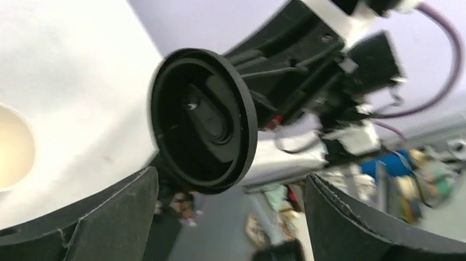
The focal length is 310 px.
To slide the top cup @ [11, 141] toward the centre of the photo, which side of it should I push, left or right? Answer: left
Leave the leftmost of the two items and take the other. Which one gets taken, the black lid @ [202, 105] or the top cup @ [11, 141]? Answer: the black lid
